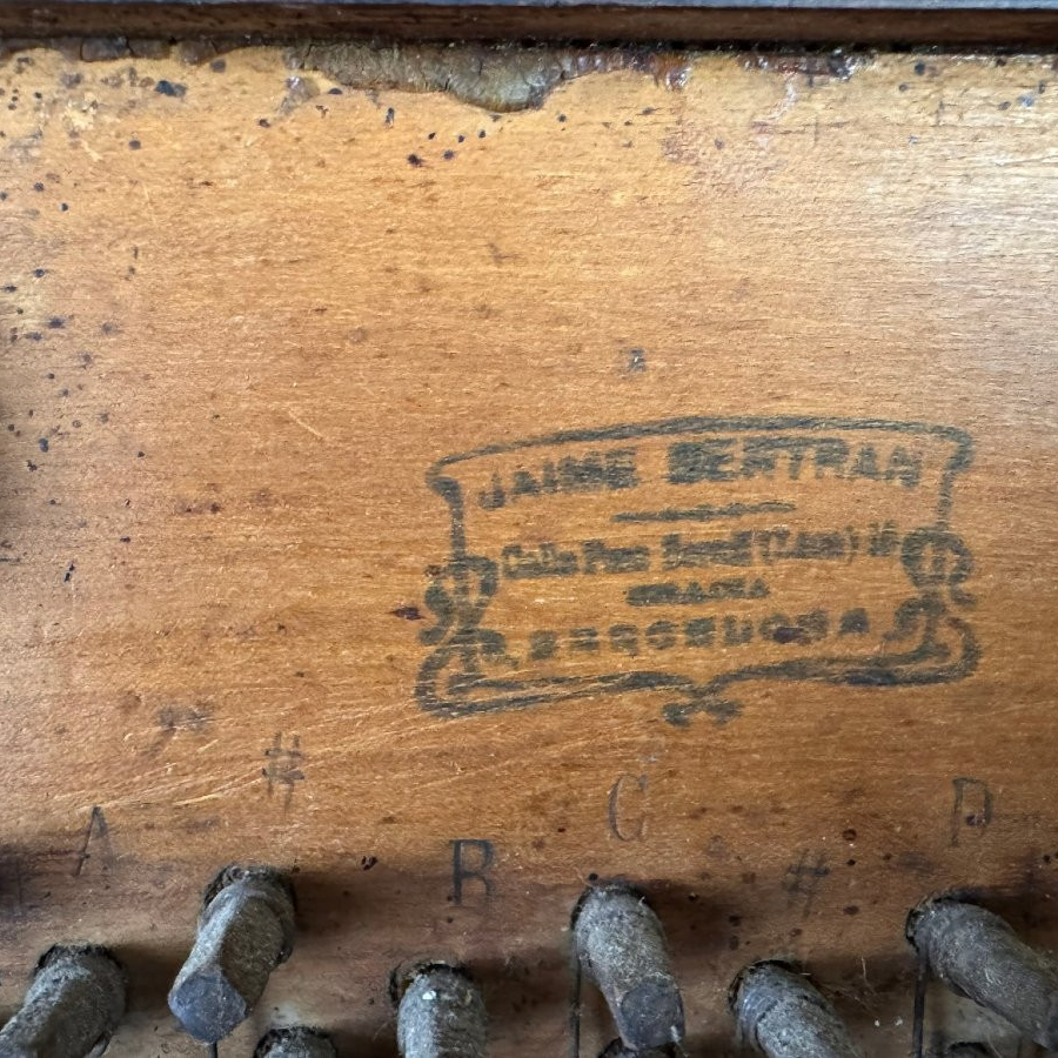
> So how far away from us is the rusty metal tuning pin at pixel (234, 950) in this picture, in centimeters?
10.1
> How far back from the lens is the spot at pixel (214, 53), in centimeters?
10.4
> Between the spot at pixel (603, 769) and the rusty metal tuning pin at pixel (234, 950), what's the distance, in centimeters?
3.7
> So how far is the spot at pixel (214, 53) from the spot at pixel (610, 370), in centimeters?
4.5
